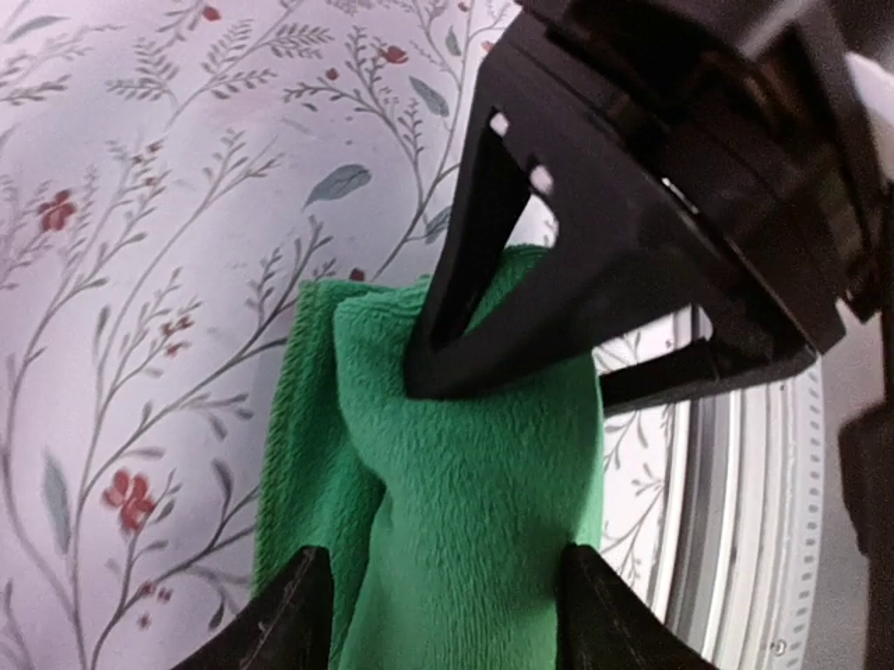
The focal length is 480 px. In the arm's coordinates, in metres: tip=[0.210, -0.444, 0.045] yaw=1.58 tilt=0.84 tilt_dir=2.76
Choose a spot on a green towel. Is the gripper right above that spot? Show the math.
Green towel: at (444, 508)
Where the gripper would land: (444, 568)
Gap right in the picture ≈ -0.004 m
Gap up in the picture ≈ 0.015 m
Picture right, in the arm's axes = (cos(yaw), sin(yaw)) = (cos(1.58), sin(1.58)) = (-0.009, 1.000)
Picture up, in the arm's axes = (-sin(yaw), cos(yaw)) = (-1.000, -0.009)
Move = gap right · picture right + gap up · picture up = -0.004 · (-0.009, 1.000) + 0.015 · (-1.000, -0.009) = (-0.015, -0.004) m
New position = tip + move = (0.210, -0.444) + (-0.015, -0.004) = (0.195, -0.448) m
Distance to move = √((-0.015)² + (-0.004)²) = 0.016 m
Lined up (within 0.02 m)? 0.016 < 0.02, so yes
